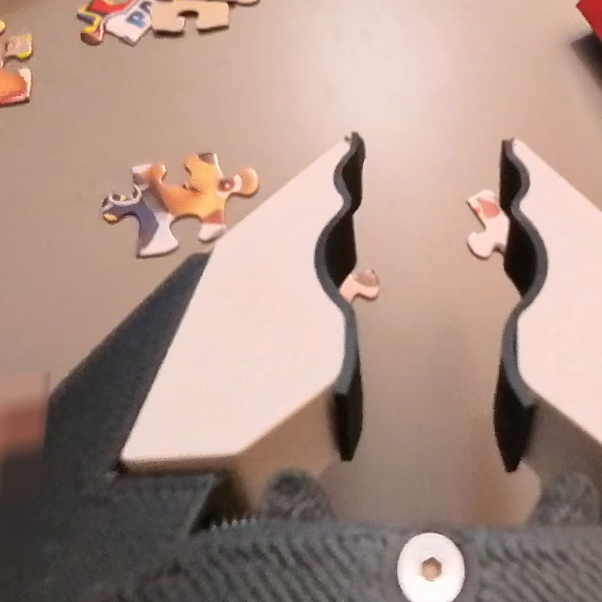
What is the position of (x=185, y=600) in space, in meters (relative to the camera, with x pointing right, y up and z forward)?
(-0.009, -0.025, 0.058)

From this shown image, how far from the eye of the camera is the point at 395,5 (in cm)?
24.9

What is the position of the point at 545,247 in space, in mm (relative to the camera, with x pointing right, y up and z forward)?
(42, 9, 88)

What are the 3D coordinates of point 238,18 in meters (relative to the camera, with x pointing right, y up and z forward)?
(-0.029, 0.136, 0.255)

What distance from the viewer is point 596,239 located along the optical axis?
87 millimetres

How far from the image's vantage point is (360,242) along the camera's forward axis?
0.692ft

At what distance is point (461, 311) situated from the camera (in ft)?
0.65

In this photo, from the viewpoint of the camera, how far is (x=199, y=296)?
0.09 meters

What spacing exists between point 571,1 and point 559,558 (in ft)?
0.93

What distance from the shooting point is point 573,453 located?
0.219 feet

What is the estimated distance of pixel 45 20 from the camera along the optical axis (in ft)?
0.86

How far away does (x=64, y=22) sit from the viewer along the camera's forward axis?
0.26 meters

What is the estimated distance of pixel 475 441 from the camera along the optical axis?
0.18 metres
